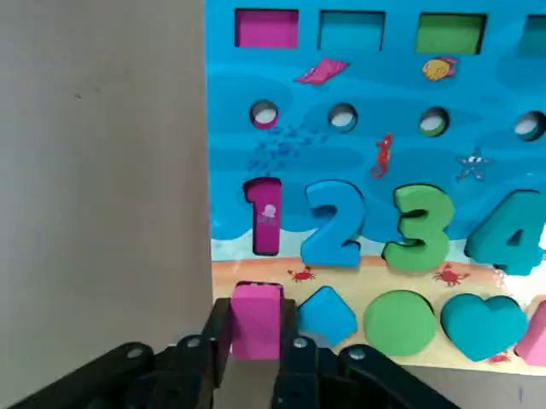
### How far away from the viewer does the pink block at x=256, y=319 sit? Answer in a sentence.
The pink block at x=256, y=319 sits 145 millimeters from the camera.

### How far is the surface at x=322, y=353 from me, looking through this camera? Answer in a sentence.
Relative to the camera, the surface at x=322, y=353 sits at a depth of 112 millimeters.

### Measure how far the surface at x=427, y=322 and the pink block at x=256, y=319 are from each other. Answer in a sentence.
The vector from the surface at x=427, y=322 to the pink block at x=256, y=319 has a length of 80 millimeters.

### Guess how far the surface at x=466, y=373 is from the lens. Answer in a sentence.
The distance from the camera to the surface at x=466, y=373 is 178 millimeters.

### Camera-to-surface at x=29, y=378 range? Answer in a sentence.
Along the camera's viewing axis, the surface at x=29, y=378 is 198 millimeters out.

